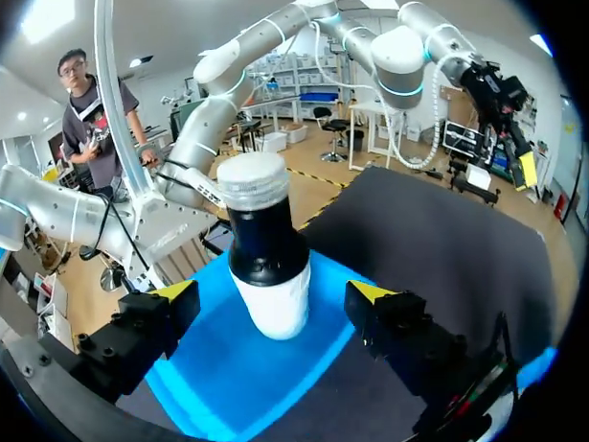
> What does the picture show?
A black and white bottle with a pale lid is held over a table between gripper jaws, with white robot arms and a standing person in a lab behind it.
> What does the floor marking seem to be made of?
Striped adhesive tape
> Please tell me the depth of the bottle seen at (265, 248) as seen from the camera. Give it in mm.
about 124 millimeters
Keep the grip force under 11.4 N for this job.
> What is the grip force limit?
11.4 N
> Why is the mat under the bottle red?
The mat under the bottle is blue, not red.
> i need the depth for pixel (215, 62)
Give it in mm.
about 358 millimeters
